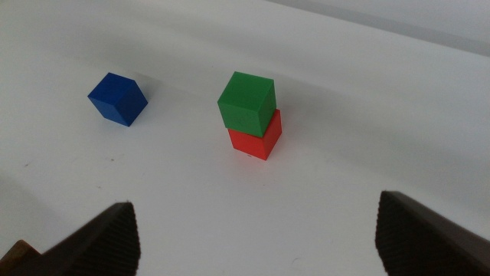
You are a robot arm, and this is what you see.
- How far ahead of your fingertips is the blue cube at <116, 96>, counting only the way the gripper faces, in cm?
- 35.7 cm
